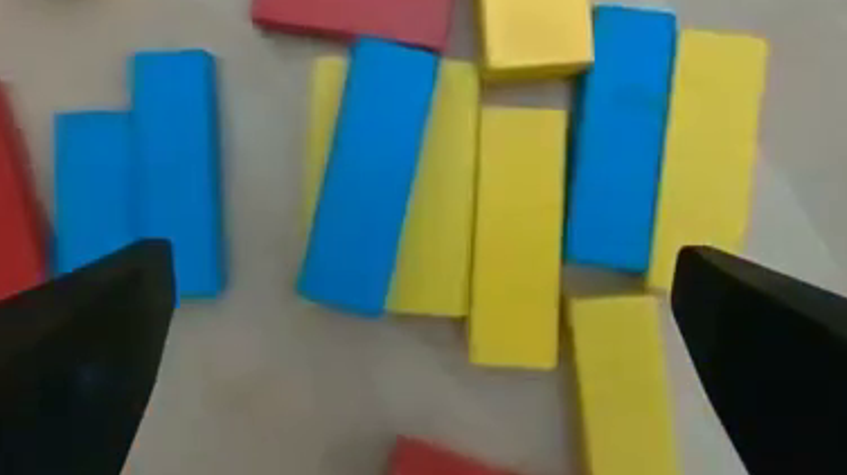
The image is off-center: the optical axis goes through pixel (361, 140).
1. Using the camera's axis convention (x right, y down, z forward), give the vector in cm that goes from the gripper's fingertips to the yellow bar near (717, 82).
9.2, -3.6, 10.0
